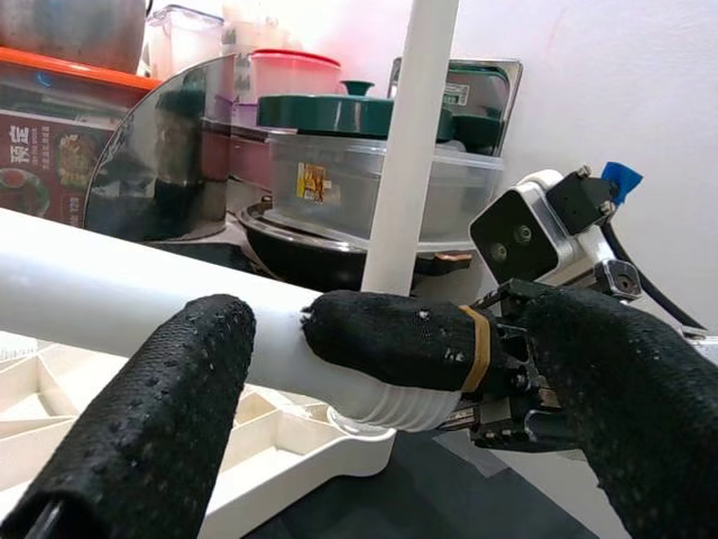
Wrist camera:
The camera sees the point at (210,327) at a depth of 7.7 centimeters.
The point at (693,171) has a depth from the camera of 56.1 centimeters.
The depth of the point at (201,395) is 6.7 centimeters.
